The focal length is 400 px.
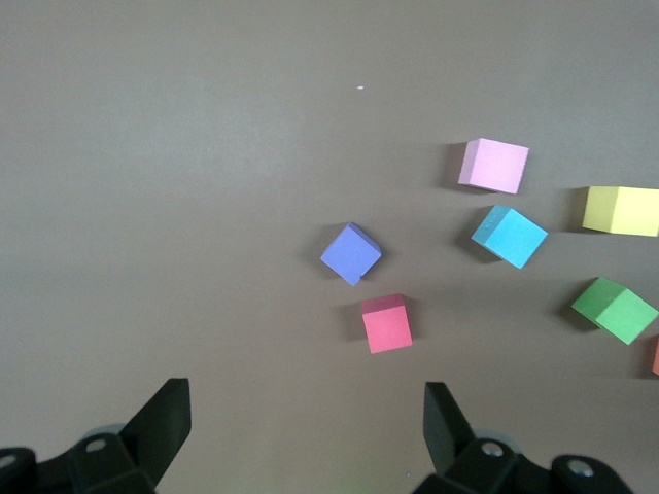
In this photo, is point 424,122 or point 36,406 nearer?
point 424,122

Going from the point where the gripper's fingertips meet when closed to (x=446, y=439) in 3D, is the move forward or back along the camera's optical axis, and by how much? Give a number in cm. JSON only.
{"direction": "back", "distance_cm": 4.5}

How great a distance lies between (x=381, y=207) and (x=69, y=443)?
2.159 ft

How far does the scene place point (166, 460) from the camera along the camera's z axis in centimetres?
13.0

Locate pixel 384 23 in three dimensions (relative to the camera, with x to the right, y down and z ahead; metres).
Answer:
(0.071, -0.311, 0.540)

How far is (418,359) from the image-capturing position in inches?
24.53

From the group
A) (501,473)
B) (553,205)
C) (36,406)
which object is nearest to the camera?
(501,473)

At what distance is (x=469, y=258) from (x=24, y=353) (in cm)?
72.8

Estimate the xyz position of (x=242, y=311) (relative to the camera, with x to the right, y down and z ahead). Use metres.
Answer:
(-0.140, 0.093, 0.621)

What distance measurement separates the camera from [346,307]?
0.613m

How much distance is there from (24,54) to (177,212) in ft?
1.004

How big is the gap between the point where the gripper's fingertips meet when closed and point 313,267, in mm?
442

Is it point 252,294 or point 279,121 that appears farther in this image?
point 252,294

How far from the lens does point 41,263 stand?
2.034ft

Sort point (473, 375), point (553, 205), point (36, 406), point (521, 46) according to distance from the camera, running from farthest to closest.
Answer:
point (36, 406), point (473, 375), point (553, 205), point (521, 46)

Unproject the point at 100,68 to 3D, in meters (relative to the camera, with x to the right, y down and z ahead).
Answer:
(-0.332, -0.262, 0.565)

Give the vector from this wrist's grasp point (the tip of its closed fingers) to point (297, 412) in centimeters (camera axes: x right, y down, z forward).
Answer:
(-4.8, 19.9, 48.3)

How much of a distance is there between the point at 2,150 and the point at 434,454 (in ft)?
2.401

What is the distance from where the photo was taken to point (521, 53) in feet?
1.769

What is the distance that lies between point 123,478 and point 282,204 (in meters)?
0.518

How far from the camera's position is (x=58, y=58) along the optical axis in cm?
56.5

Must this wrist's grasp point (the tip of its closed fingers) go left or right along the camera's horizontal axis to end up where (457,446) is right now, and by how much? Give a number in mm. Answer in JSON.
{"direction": "right", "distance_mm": 46}

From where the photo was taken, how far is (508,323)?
607 millimetres

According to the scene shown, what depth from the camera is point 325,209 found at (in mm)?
588

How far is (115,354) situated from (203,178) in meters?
0.323

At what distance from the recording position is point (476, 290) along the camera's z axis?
1.970 feet

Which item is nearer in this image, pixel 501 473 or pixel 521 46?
pixel 501 473
